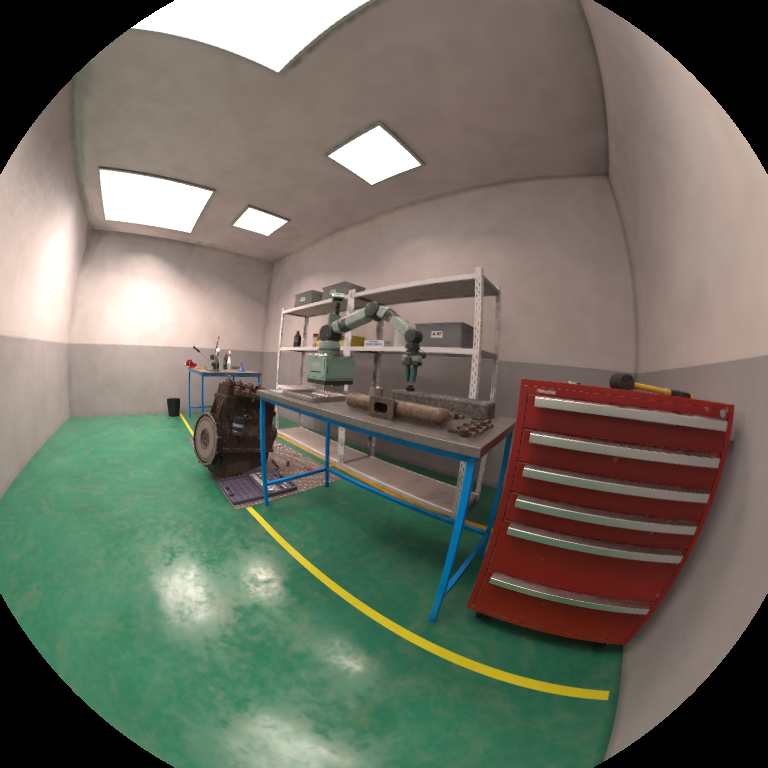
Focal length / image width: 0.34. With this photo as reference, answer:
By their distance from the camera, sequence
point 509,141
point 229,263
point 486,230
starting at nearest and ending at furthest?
point 509,141, point 486,230, point 229,263

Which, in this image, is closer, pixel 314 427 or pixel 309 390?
pixel 309 390

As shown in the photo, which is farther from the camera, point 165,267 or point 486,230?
point 165,267

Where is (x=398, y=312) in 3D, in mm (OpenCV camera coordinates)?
(153, -752, 2702)

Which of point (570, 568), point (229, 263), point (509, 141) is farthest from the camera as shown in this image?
point (229, 263)

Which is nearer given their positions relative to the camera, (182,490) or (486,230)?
(182,490)

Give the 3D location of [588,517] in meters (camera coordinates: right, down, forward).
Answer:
(0.523, 0.341, 0.469)

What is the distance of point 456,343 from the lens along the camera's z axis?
1665mm

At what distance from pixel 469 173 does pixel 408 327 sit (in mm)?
1921

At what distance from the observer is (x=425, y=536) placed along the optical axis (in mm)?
1367

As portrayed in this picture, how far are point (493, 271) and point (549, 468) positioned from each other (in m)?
1.977

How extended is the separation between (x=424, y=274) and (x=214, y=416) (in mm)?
2314

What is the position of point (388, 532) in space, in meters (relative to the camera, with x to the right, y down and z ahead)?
(0.027, 0.883, 1.398)

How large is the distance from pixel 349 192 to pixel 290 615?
3.463 metres

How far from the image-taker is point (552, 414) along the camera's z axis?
1.909 ft

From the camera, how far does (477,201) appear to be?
2.069 m

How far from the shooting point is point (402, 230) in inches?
104.23

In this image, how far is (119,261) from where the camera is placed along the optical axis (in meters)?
2.258

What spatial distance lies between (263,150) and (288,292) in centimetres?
270.4

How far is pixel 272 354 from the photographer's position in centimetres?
443.3

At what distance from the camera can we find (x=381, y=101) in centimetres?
109.8

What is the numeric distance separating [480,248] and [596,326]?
1.239 m

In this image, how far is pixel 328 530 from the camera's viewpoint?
4.462 feet
